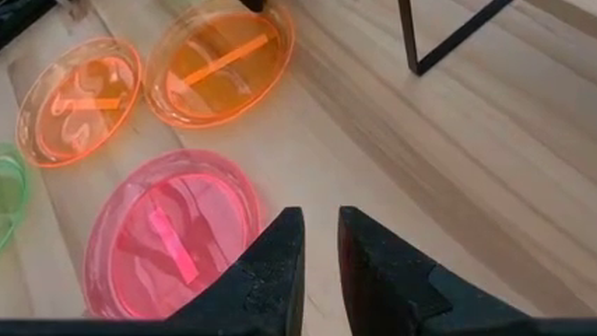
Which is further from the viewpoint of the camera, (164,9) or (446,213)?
(164,9)

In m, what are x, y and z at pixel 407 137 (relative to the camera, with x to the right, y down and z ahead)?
(0.080, -0.023, 0.338)

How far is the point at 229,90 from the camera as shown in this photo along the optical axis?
0.41 m

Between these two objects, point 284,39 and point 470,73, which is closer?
point 470,73

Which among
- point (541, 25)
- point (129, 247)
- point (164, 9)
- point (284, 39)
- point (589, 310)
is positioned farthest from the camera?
point (164, 9)

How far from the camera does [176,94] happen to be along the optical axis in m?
0.43

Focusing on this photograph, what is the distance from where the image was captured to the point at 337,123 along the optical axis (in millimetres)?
362

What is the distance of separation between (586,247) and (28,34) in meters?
0.64

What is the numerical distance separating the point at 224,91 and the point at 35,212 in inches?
8.56

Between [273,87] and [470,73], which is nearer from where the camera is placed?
[470,73]

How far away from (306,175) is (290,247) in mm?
269

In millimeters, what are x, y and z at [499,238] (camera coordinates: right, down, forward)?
(125, 44, 289)

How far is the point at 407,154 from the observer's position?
0.33 m

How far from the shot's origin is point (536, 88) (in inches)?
12.71

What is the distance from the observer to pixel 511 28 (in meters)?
0.35

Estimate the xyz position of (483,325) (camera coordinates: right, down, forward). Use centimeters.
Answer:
(2.2, 1.9, 5.5)

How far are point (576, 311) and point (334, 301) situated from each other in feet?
0.46

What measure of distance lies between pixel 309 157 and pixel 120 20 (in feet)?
1.04

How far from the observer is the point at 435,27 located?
37.2 cm

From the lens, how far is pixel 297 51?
40.9cm

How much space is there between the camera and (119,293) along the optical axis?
356 mm

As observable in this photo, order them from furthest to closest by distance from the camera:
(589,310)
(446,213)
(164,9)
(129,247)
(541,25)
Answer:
(164,9) > (129,247) > (541,25) > (446,213) > (589,310)

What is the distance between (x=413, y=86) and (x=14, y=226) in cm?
39.2
